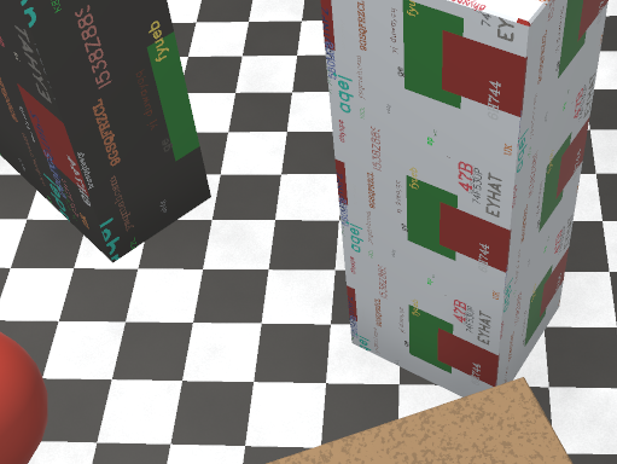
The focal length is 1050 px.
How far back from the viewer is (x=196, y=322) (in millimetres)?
493

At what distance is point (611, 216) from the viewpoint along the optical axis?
0.514 meters

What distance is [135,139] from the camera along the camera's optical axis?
0.486 metres

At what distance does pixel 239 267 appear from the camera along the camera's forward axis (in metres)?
0.513

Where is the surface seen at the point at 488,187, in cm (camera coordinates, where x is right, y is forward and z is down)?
(6.0, 35.0, -1.5)

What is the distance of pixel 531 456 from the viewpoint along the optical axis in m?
0.367

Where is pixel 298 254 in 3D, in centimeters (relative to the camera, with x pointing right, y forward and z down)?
(-0.5, 51.5, 1.1)

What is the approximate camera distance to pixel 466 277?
39.1cm

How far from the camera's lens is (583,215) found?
1.693 feet

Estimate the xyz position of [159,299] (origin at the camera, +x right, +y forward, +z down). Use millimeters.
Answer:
(-71, 504, 32)

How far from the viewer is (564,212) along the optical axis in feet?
1.367

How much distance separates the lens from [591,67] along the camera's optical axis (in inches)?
14.46
